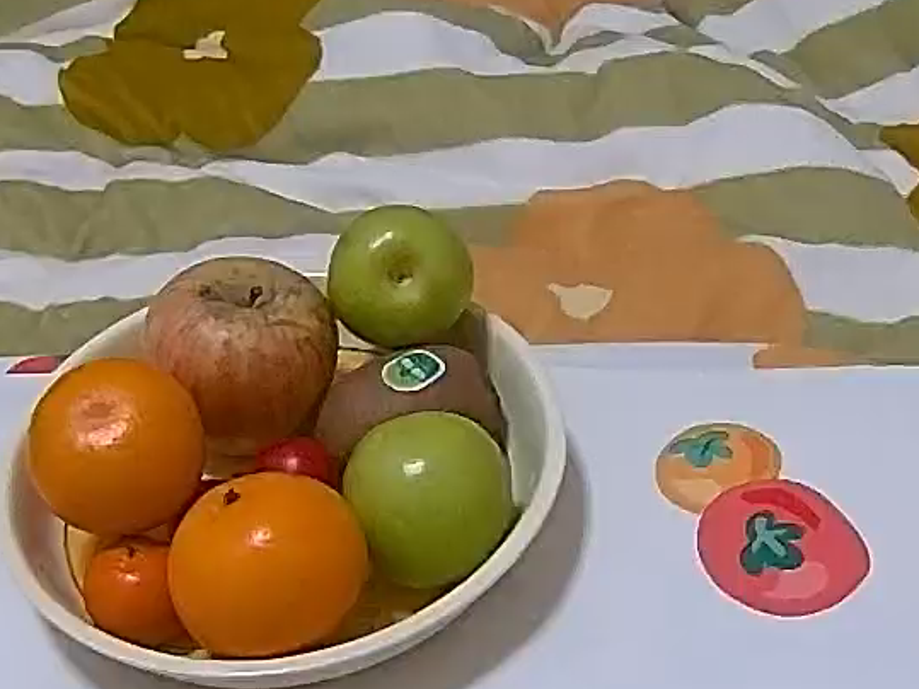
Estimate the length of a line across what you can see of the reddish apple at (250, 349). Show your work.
Physical size ≈ 7.1 cm
Endpoints: (186, 269), (311, 425)
Apparent size = √((311 - 186)² + (425 - 269)²) = 200 px
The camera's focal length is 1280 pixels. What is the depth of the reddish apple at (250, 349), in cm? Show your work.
Distance from the camera = focal length · physical size / apparent size = 1280 · 7.1 / 200 = 45.4 cm
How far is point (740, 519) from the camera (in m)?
0.444
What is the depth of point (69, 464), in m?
0.373
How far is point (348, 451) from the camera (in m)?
0.426
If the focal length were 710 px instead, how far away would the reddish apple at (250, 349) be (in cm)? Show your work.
Distance from the camera = focal length · physical size / apparent size = 710 · 7.1 / 200 = 25.2 cm
